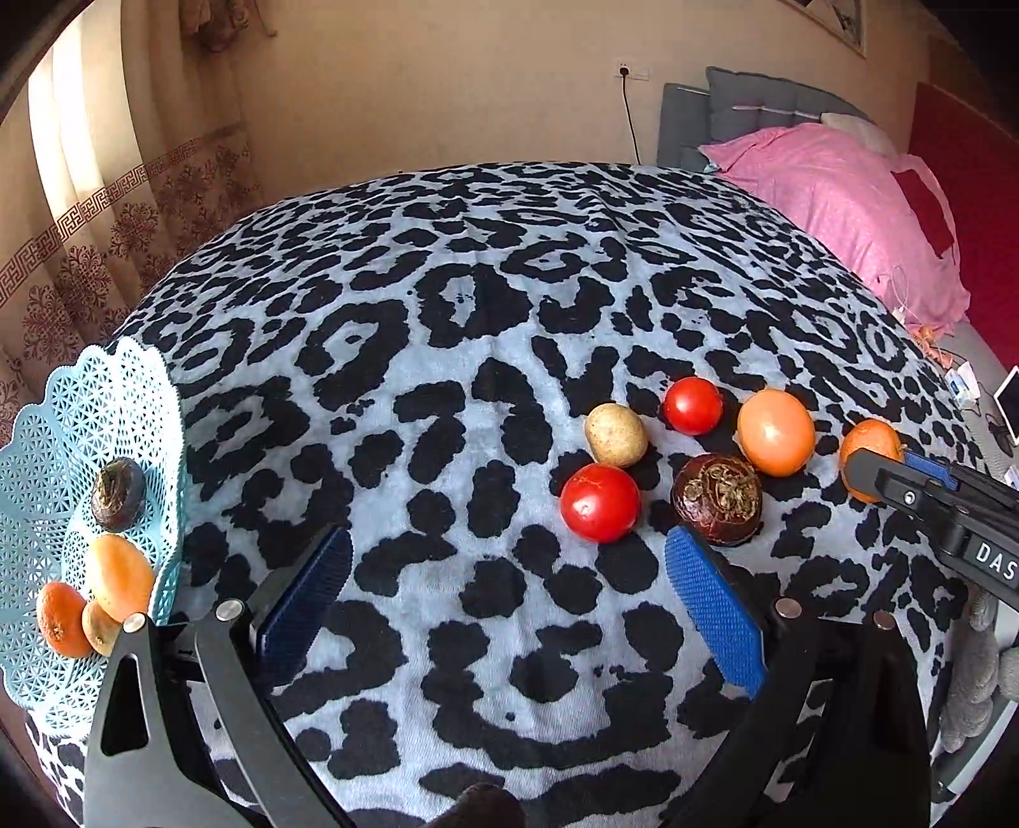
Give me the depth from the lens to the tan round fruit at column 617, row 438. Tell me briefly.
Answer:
About 15.2 centimeters from the camera.
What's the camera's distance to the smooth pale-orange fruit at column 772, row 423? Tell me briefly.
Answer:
Looks like 14.4 centimeters.
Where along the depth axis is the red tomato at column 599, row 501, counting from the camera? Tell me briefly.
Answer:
Roughly 13.3 centimeters from the viewpoint.
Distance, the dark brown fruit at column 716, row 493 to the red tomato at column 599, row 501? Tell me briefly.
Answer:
Just about 4.9 centimeters.
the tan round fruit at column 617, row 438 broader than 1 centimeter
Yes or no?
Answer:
yes
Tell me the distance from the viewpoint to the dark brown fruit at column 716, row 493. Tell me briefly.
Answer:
13.5 centimeters.
